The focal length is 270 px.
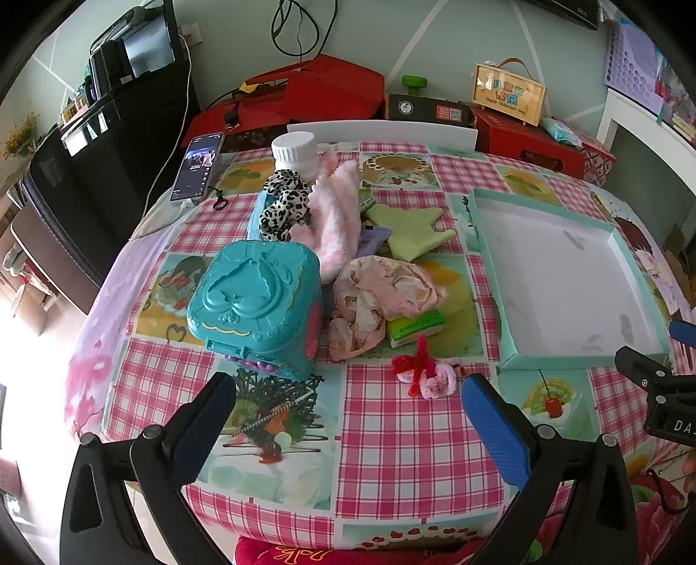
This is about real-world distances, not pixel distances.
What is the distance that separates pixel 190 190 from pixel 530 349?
522 millimetres

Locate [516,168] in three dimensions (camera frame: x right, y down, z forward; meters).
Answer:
(0.323, -0.249, 0.390)

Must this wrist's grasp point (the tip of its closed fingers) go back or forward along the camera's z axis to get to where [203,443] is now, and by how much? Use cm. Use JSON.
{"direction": "back", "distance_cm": 6.0}

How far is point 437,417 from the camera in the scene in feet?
0.593

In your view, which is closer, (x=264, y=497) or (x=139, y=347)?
(x=264, y=497)

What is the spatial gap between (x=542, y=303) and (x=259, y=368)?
10.82 inches

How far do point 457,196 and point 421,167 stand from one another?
0.094 meters

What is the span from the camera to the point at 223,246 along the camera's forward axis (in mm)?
304

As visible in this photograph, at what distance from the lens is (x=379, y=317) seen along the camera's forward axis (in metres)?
0.193

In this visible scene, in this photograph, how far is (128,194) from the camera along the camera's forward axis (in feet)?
1.679

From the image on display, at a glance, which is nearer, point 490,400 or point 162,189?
point 490,400

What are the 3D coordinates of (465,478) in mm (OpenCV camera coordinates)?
(85, 129, 146)

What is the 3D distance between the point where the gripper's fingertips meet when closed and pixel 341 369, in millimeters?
85

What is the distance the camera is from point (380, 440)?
0.174m

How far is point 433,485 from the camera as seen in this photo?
146 millimetres

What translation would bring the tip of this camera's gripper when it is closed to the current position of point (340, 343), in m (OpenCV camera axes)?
(-0.005, 0.000, 0.073)

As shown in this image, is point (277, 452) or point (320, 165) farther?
point (320, 165)

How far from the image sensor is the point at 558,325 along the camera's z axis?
209 mm

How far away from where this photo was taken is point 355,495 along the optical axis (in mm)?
147

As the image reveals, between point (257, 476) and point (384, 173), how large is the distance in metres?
0.412

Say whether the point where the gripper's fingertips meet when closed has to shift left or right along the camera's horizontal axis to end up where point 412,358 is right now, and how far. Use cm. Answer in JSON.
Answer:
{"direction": "right", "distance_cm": 4.9}

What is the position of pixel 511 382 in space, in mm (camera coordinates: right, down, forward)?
(140, 71, 188)

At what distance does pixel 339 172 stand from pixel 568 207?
0.406 m

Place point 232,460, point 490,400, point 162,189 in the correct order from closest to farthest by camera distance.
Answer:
point 490,400
point 232,460
point 162,189

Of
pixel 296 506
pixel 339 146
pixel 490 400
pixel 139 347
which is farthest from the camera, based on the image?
pixel 339 146

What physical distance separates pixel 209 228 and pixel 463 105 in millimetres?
543

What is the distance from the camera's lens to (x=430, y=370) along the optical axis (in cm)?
18.4
